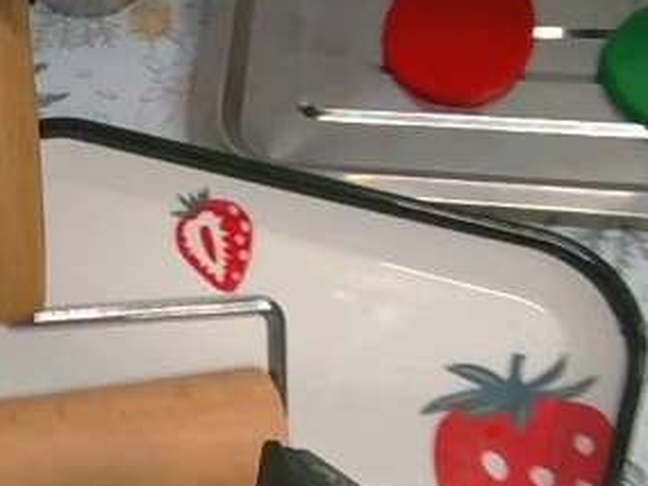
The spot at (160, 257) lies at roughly 15 in from the camera.
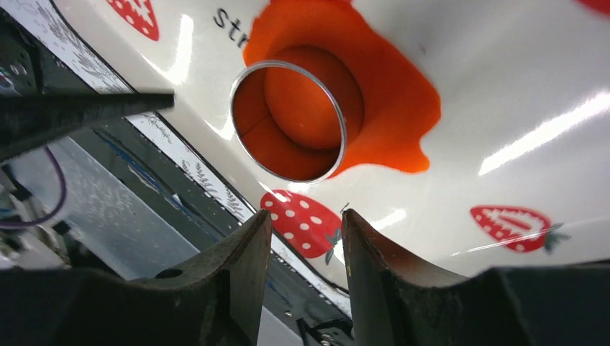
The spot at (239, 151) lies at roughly 10 in from the camera.
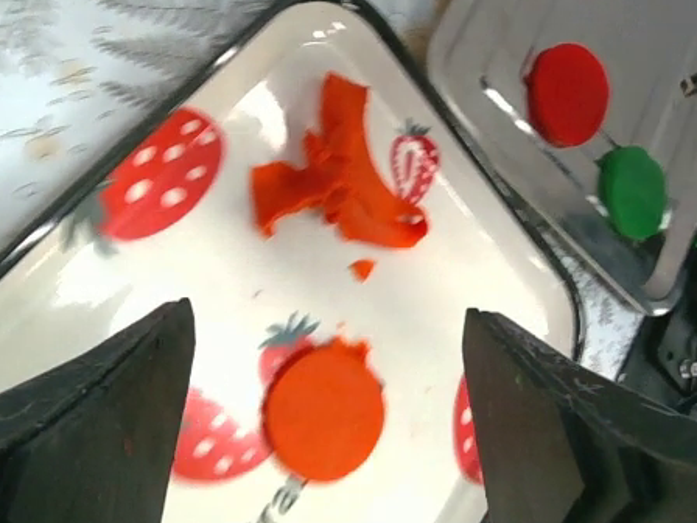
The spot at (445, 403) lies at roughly 14 in from the camera.
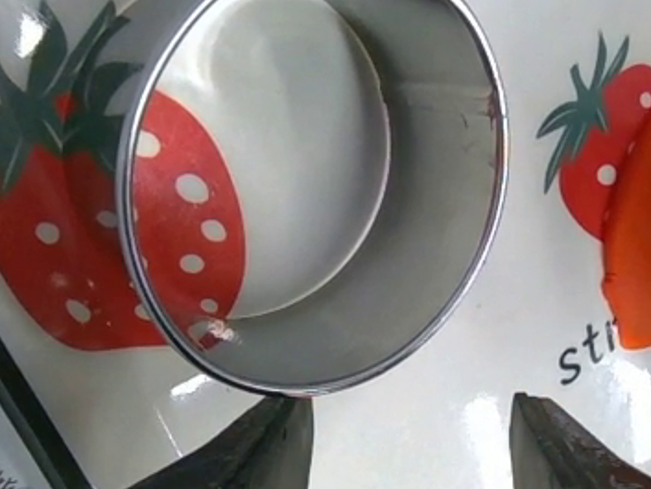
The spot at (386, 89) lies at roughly 7 in from the camera.
